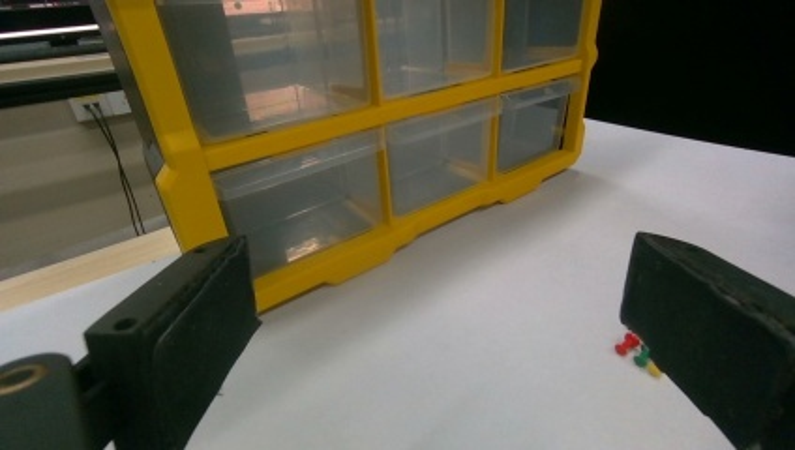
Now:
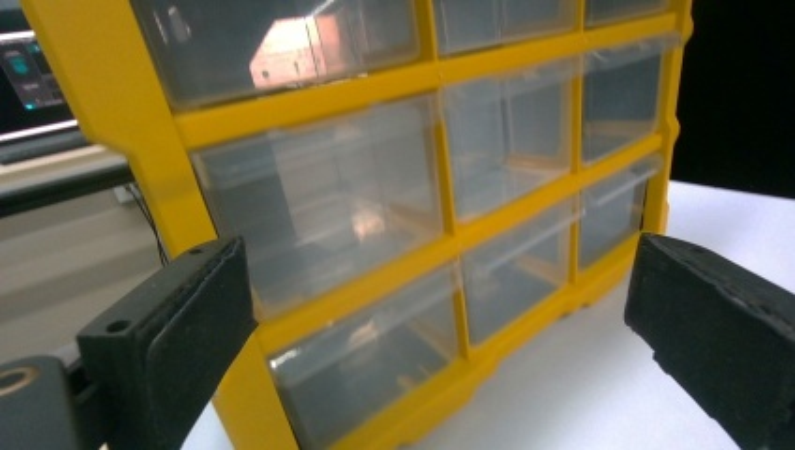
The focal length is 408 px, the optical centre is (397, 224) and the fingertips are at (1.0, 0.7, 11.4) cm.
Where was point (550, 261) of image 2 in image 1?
[474, 163]
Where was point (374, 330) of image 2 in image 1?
[305, 170]
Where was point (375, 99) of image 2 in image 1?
out of view
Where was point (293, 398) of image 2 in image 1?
[229, 209]
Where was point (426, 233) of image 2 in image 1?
[356, 103]
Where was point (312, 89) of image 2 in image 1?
out of view
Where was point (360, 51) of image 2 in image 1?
out of view
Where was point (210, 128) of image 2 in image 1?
out of view
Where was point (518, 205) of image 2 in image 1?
[440, 94]
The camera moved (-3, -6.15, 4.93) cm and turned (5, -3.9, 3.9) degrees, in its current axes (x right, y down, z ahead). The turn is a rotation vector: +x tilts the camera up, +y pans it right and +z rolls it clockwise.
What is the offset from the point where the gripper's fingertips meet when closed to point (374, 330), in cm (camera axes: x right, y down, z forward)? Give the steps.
Match in image 1: (305, 170)
Lens distortion: small
Without the rotation = (305, 170) rotated by (-5, 3.9, -3.9) degrees = (332, 212)
Shift in y = 212 - 330 = -118 px
Pixels from centre = 212 - 224 = -12 px
Depth = (focal length × move down - pixels from centre × move ahead) / shift = (408 × (-6.15) - (-12) × 4.93) / (-118) = (-2509.2 - (-59.16)) / (-118) = -2450.04 / (-118) = 20.8 cm
Right of the camera = (x - centre x) × depth / focal length = (374 - 397) × 20.8 / 408 = -1.2 cm
Down from the camera = (y - centre y) × depth / focal length = (330 - 224) × 20.8 / 408 = 5.4 cm
From the fingertips = (right, down, depth) - fingertips = (-1.2, 5.4, 20.8) - (1.0, 0.7, 11.4) = (-2.2, 4.7, 9.4) cm
If I closed now, would that point be between the fingertips? no
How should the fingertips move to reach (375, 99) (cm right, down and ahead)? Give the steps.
Match in image 1: out of view, so can't triangulate
Depth ≈ 18.1 cm
Right of the camera = (x - centre x) × depth / focal length = (375 - 397) × 18.1 / 408 = -1.0 cm
Down from the camera = (y - centre y) × depth / focal length = (99 - 224) × 18.1 / 408 = -5.5 cm
From the fingertips = (right, down, depth) - fingertips = (-1.0, -5.5, 18.1) - (1.0, 0.7, 11.4) = (-2.0, -6.2, 6.7) cm
If I closed now, would that point be between the fingertips? no
